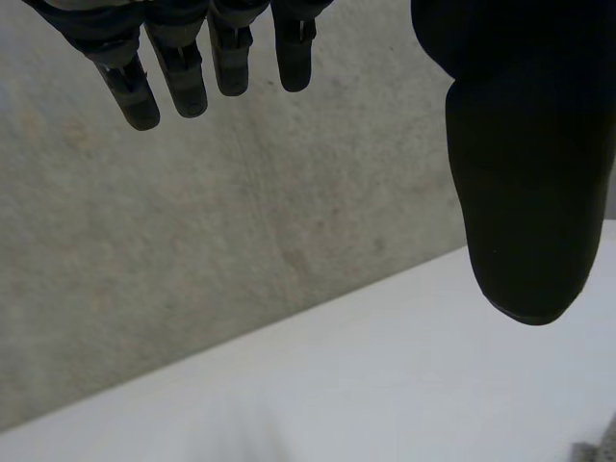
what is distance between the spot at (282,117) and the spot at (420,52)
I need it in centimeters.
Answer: Around 32.8 cm
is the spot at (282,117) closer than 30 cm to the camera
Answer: Nope
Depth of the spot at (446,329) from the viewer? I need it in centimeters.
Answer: Around 54.3 cm
